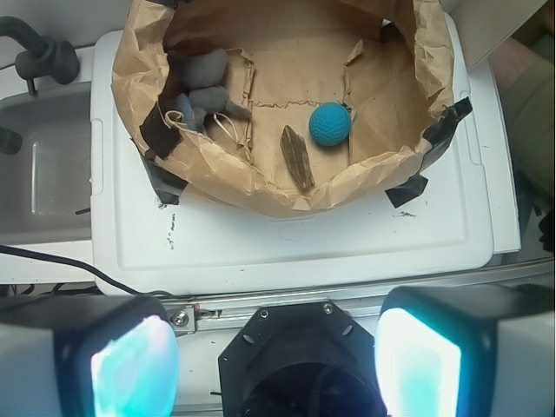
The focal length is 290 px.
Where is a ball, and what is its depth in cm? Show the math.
Pixel: (332, 123)
Opposite edges: (330, 102), (330, 146)
Size in the image = 146 - 102 = 44 px
Actual size ≈ 4.1 cm
Distance = focal length * actual size / size in the image = 290 * 4.1 / 44 = 27.0 cm
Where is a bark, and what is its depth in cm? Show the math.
Pixel: (297, 156)
Opposite edges: (285, 161), (308, 155)
Size in the image = sqrt((308 - 285)^2 + (161 - 155)^2) = 24 px
Actual size ≈ 2.3 cm
Distance = focal length * actual size / size in the image = 290 * 2.3 / 24 = 27.8 cm
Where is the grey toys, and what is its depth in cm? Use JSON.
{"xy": [204, 82], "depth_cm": 26.7}
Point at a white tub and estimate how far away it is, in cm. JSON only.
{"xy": [304, 246], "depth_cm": 28.7}
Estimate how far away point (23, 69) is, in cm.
29.2
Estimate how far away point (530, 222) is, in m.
0.30
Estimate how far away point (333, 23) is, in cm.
29.2
